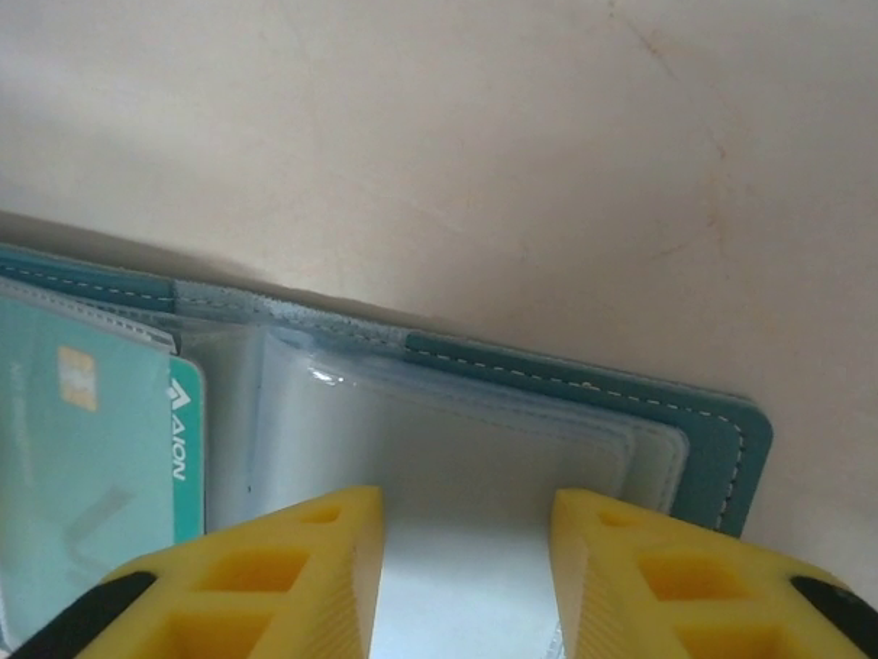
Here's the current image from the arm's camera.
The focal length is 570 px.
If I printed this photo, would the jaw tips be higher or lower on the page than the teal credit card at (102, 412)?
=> The jaw tips are lower in the photo.
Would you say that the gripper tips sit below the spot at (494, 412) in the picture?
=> Yes.
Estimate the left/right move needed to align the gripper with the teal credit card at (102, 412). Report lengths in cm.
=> Just about 6 cm left.
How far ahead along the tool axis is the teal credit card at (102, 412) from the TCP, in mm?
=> The teal credit card at (102, 412) is 11 mm ahead.
